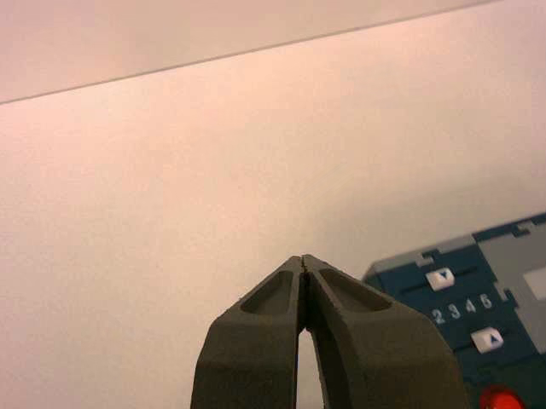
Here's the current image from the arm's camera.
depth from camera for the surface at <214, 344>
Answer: About 7.5 centimeters
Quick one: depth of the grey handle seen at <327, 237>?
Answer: Not in view
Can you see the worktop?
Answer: Yes
